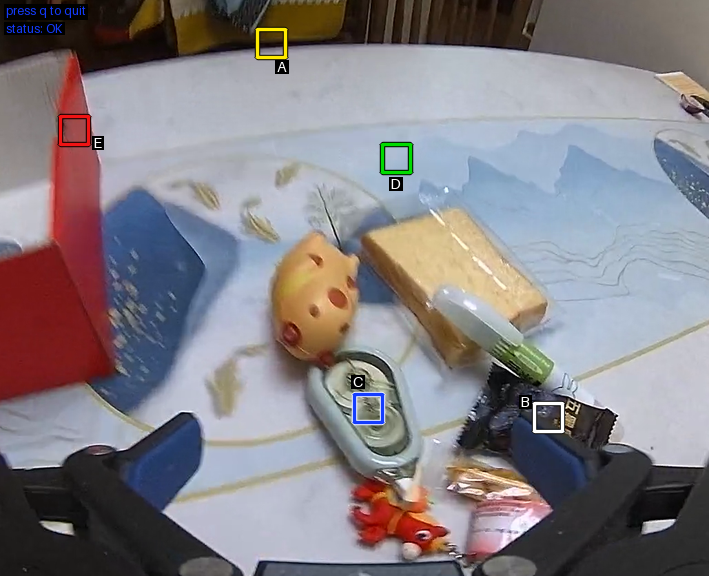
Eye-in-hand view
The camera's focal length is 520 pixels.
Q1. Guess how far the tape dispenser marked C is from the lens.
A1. 253 mm

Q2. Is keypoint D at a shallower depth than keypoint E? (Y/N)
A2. N

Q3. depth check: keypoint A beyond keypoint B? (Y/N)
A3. Y

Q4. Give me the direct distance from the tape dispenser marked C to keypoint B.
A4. 93 mm

